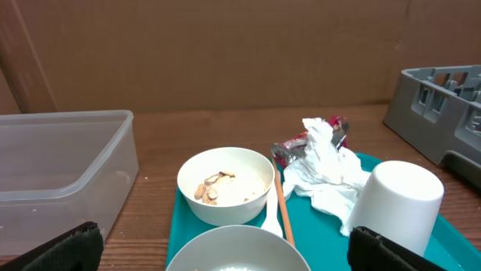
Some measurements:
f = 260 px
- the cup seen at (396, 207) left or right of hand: right
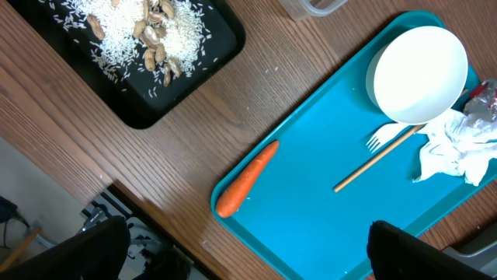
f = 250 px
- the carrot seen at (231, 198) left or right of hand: left
